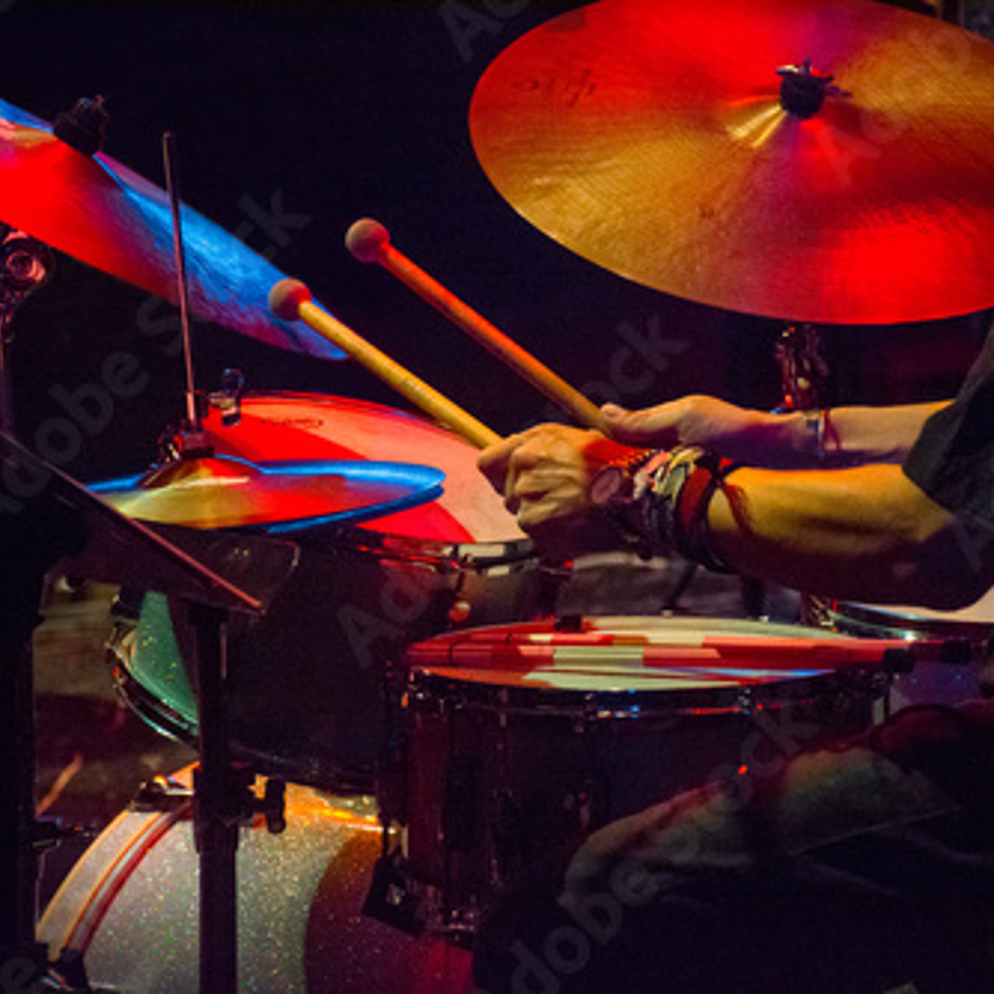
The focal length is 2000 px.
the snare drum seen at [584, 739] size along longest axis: 0.4 m
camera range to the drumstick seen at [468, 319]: 1.5 m
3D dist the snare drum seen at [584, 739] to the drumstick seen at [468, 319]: 0.3 m
